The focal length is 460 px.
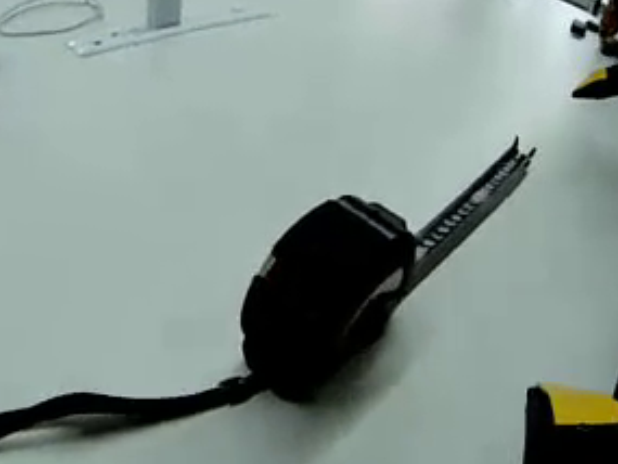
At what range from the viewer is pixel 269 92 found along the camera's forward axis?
440 mm

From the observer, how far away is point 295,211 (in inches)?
12.39

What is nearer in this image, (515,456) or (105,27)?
(515,456)

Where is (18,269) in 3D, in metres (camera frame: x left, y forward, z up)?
(0.170, 0.234, -0.027)

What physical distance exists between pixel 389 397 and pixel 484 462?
6.1 cm

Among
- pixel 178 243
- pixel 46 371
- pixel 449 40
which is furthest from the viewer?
pixel 449 40

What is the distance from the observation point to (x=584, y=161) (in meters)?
0.44

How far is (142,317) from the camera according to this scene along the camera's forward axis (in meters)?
0.23

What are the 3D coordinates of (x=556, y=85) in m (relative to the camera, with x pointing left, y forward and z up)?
(-0.387, 0.617, 0.213)

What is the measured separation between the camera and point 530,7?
1118 mm

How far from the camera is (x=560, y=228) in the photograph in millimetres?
346

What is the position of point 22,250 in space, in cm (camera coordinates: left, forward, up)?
(17.4, 24.6, -1.6)

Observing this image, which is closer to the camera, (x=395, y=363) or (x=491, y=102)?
(x=395, y=363)

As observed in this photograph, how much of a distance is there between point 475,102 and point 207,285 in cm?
39.7

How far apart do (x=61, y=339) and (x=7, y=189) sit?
14.0cm

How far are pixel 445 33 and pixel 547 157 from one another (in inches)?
14.53

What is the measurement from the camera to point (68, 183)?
0.30 metres

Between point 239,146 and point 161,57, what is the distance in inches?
7.83

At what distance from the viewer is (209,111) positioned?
1.295 feet

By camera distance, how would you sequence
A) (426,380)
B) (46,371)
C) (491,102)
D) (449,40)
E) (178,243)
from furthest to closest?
1. (449,40)
2. (491,102)
3. (178,243)
4. (426,380)
5. (46,371)

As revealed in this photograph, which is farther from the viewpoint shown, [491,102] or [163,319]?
[491,102]

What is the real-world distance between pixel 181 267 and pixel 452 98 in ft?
1.25

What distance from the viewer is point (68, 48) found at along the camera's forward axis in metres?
0.46
